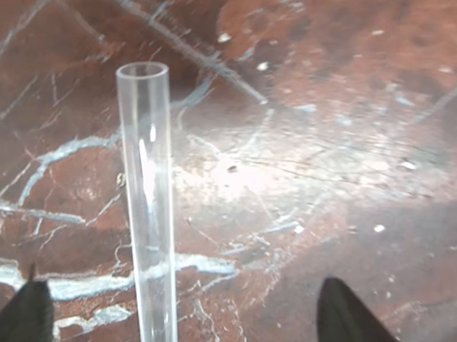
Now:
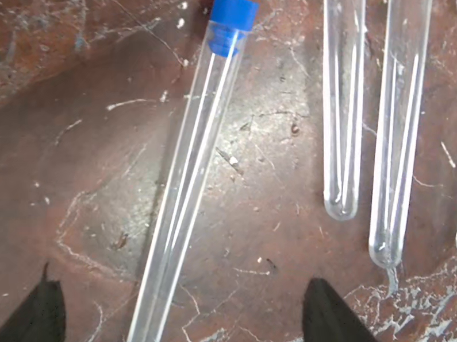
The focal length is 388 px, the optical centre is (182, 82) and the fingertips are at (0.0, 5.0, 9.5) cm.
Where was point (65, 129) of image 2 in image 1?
[447, 248]
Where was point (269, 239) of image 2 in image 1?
out of view
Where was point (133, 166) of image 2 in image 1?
out of view
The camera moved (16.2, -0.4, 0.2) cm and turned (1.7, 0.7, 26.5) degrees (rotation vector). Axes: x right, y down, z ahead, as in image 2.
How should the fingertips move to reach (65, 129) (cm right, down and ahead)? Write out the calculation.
Match in image 1: (447, 248)
Lens distortion: small
Corrected for the turn = (447, 248) rotated by (-1.7, -0.7, -26.5) degrees = (491, 124)
Shift in x = 491 - 65 = 426 px
Pixels from centre = 491 - 182 = 309 px
Depth = (focal length * move right - pixels from centre * move ahead) / shift = (388 * 16.2 - 309 * 0.2) / 426 = (6285.6 - 61.8) / 426 = 6223.8 / 426 = 14.6 cm
Right of the camera = (x - centre x) * depth / focal length = (65 - 182) * 14.6 / 388 = -4.4 cm
Down from the camera = (y - centre y) * depth / focal length = (129 - 82) * 14.6 / 388 = 1.8 cm
From the fingertips = (right, down, depth) - fingertips = (-4.4, 1.8, 14.6) - (0.0, 5.0, 9.5) = (-4.4, -3.2, 5.1) cm
If I closed now, would that point be between the fingertips? no
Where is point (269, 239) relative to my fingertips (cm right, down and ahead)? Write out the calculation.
Match in image 1: out of view, so can't triangulate
Depth ~ 17.5 cm
Right of the camera ~ 3.9 cm
Down from the camera ~ 6.7 cm
From the fingertips = (right, down, depth) - fingertips = (3.9, 6.7, 17.5) - (0.0, 5.0, 9.5) = (3.9, 1.7, 8.0) cm
If I closed now, would that point be between the fingertips? no
